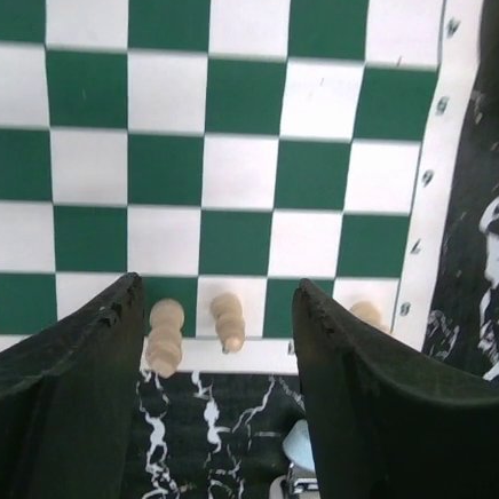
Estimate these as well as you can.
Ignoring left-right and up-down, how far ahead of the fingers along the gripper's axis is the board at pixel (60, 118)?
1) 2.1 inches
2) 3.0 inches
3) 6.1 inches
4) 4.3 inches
4) 4.3 inches
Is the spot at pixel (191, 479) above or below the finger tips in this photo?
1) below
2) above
1) below
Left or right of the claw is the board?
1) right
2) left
2) left
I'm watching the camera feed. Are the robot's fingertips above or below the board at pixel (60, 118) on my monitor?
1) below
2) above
1) below
